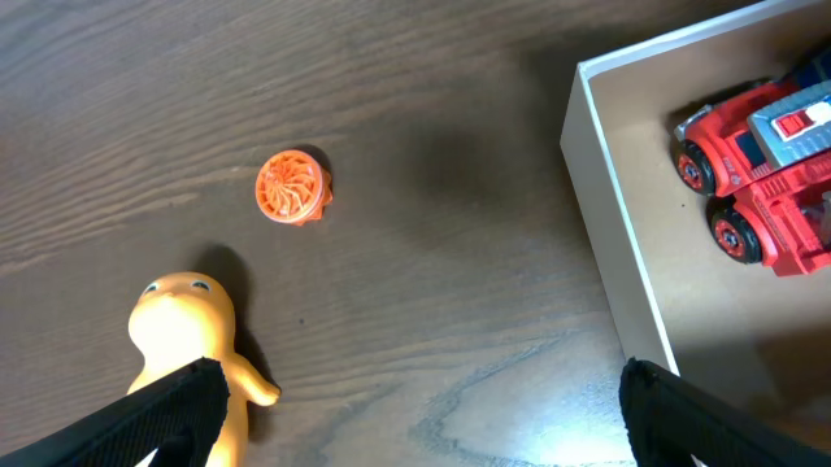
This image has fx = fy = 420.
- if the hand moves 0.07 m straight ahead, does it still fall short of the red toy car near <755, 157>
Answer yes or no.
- Yes.
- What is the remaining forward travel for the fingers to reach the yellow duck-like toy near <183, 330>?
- 0.136 m.
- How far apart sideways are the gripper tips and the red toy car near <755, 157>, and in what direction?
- 0.160 m to the right.
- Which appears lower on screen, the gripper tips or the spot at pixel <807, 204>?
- The gripper tips.
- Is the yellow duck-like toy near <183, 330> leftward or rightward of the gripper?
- Left.
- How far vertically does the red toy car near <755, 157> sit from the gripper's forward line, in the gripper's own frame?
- 0.018 m up.
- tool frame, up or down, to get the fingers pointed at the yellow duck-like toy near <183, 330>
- Down.
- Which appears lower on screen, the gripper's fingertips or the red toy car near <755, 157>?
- The gripper's fingertips.
